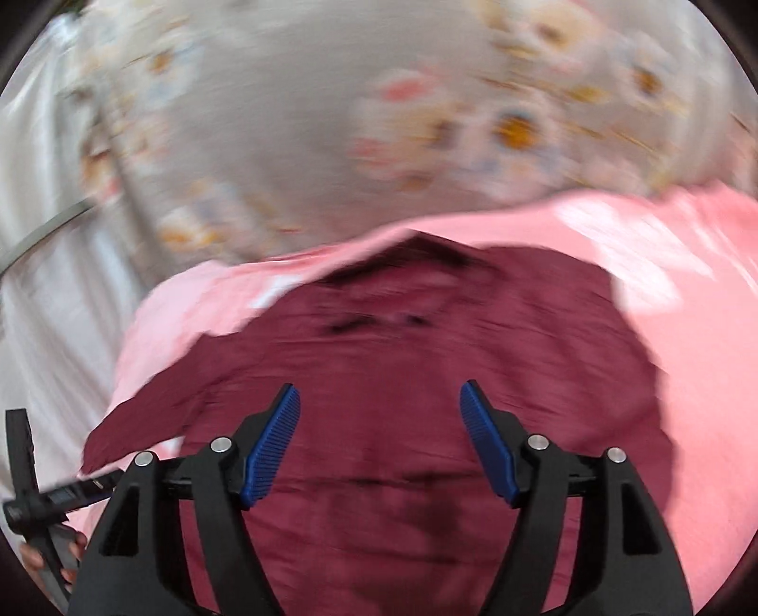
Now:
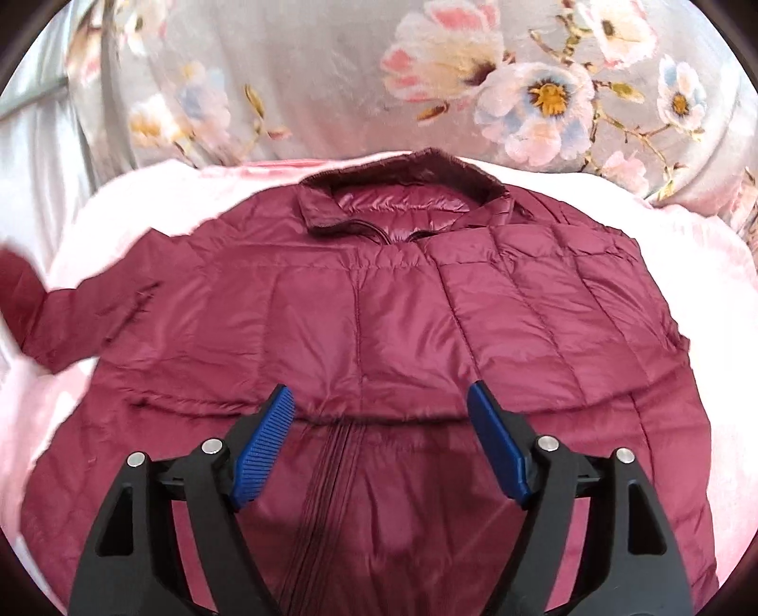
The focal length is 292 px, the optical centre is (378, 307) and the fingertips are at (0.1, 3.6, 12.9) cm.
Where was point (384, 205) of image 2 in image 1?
[384, 291]
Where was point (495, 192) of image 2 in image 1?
[473, 264]
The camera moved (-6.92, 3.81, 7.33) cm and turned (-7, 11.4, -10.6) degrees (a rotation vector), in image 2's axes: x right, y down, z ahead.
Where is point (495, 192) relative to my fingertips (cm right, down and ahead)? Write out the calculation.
Match in image 1: (473, 264)
Lens distortion: too large to triangulate
Estimated depth ≈ 26.5 cm
Right of the camera ≈ 11.9 cm
Down from the camera ≈ -11.8 cm
From the fingertips = (right, down, depth) - fingertips = (11.9, -11.8, 26.5) - (0.1, 3.6, 12.9) = (11.8, -15.4, 13.6) cm
Between the fingers? no
